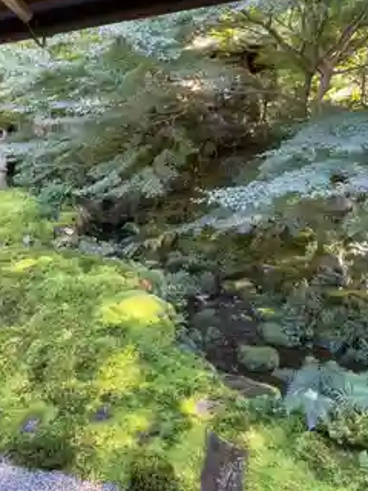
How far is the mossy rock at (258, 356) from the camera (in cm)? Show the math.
Edges: (237, 357), (279, 359)
True size ≈ 35.6 cm
Size in the image = √((279 - 237)² + (359 - 357)²) = 42 px
Focal length ≈ 450 px
Depth = focal length · true size / size in the image = 450 · 35.6 / 42 = 381.4 cm
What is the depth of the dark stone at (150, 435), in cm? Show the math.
Edges: (137, 441), (160, 428)
True size ≈ 15.3 cm
Size in the image = √((160 - 137)² + (441 - 428)²) = 26 px
Depth = focal length · true size / size in the image = 450 · 15.3 / 26 = 264.8 cm
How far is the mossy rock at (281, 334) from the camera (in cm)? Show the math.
Edges: (259, 327), (298, 343)
True size ≈ 39.1 cm
Size in the image = √((298 - 259)² + (343 - 327)²) = 42 px
Depth = focal length · true size / size in the image = 450 · 39.1 / 42 = 418.9 cm
